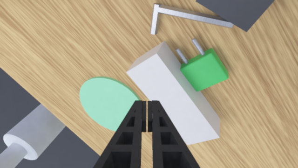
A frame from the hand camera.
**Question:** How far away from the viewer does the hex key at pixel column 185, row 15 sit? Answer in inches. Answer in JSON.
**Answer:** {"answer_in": 6.6}

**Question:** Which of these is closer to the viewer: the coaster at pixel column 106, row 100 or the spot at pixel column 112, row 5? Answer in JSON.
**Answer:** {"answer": "spot at pixel column 112, row 5"}

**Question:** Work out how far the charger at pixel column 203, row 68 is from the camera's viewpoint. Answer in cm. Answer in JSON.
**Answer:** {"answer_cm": 18.3}

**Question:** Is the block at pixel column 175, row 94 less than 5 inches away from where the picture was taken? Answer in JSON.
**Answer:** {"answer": false}

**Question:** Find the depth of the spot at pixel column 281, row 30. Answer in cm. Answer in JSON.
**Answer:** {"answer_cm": 15.7}

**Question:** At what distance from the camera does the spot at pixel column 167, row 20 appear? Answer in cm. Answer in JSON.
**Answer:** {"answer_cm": 18.1}

